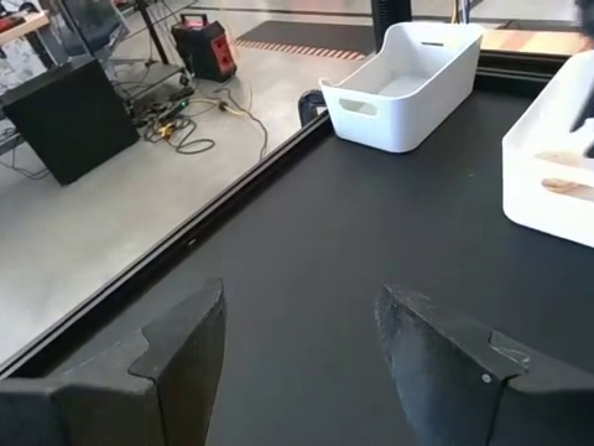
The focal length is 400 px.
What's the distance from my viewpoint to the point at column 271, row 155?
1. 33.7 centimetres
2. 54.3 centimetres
2
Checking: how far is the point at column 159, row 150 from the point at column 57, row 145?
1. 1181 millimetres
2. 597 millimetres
2
